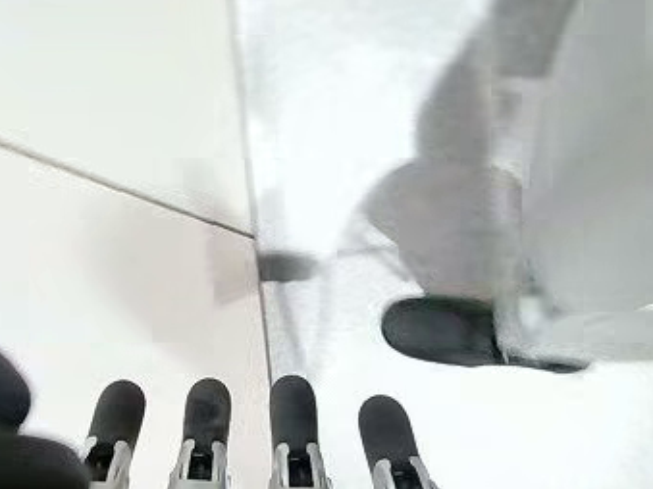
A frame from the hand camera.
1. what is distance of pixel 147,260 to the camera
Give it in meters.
0.358 meters.
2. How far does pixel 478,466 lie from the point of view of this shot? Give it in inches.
That's 23.9 inches.
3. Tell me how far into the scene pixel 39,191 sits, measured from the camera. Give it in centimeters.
Around 25.0 centimeters.
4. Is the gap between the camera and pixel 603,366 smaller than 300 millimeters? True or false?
false
